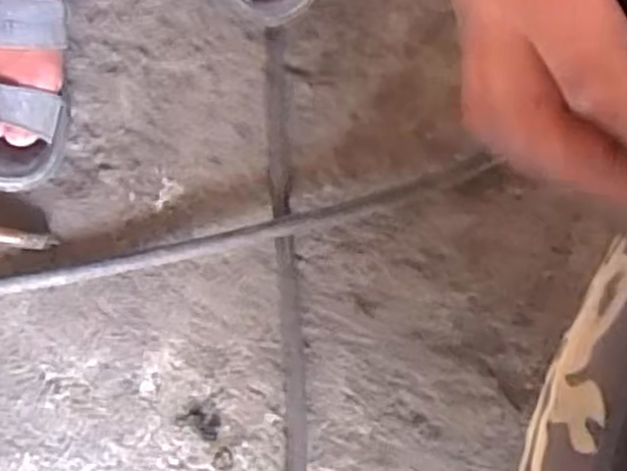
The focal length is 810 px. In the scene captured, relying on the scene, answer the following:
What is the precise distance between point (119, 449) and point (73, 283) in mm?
145

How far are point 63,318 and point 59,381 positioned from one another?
5.3 centimetres

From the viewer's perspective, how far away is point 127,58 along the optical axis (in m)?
0.752

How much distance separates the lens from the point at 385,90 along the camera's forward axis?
2.493 ft

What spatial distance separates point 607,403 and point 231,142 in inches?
17.31

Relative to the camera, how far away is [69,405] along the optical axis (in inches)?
26.15

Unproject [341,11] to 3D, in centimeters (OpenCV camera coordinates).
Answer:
(2.4, -21.4, 77.8)

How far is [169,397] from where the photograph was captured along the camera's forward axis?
676 mm

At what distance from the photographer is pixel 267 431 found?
2.225 ft

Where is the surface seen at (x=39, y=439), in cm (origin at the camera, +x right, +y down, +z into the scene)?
(-22.9, 17.0, 65.5)

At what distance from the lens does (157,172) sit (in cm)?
72.0

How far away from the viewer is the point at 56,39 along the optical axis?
2.187 ft

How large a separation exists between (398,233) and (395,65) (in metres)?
0.163

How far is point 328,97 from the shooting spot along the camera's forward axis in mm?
753

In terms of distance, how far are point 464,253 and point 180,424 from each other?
0.289 meters

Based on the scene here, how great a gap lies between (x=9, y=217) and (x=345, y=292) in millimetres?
302

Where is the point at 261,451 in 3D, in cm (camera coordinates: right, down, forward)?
(-4.5, 17.9, 67.4)

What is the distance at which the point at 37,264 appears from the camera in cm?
68.6
